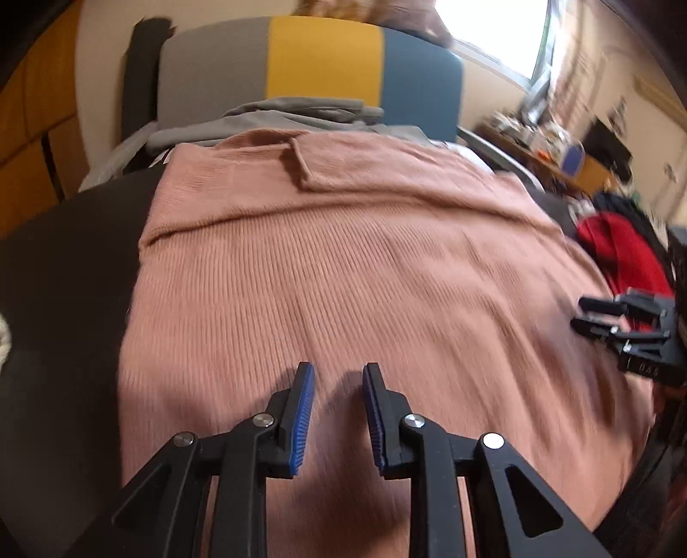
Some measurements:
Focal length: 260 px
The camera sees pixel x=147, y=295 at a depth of 5.6 inches.
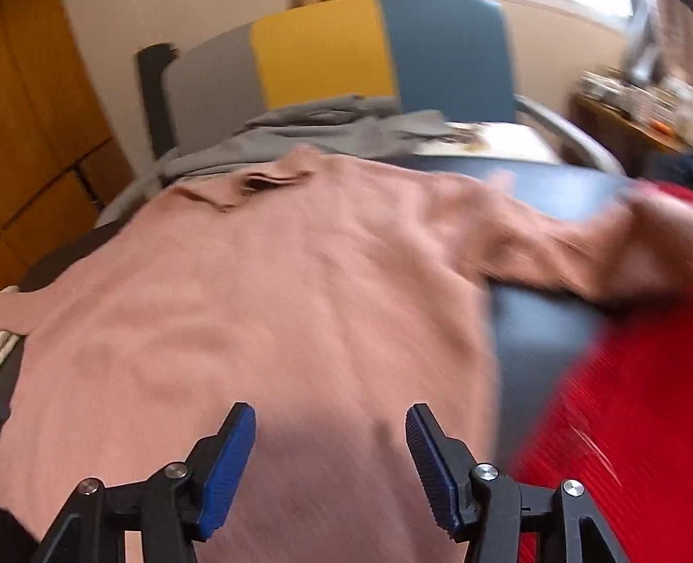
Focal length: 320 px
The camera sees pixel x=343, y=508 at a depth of 4.6 inches.
